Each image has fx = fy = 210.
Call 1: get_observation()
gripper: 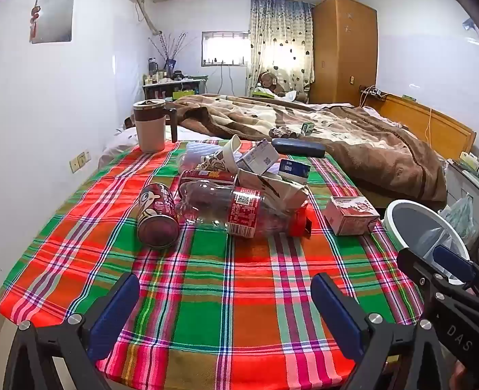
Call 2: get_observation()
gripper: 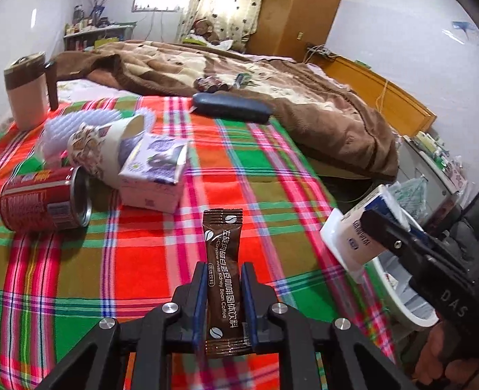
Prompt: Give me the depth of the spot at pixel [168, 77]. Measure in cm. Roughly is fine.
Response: 60 centimeters

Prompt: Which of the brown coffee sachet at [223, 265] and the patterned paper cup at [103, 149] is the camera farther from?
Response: the patterned paper cup

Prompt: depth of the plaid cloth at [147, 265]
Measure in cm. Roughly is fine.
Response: 14 centimeters

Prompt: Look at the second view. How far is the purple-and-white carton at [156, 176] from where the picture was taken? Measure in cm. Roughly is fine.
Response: 15 centimeters

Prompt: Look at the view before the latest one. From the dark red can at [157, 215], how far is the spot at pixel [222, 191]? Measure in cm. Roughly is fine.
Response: 8 centimeters

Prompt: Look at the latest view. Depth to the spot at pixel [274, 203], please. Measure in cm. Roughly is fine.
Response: 22 centimeters

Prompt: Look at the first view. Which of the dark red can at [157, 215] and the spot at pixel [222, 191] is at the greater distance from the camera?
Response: the spot at pixel [222, 191]

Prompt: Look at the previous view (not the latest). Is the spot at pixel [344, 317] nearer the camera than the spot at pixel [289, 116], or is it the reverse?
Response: the spot at pixel [344, 317]

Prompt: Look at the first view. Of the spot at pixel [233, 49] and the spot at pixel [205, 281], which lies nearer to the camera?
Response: the spot at pixel [205, 281]

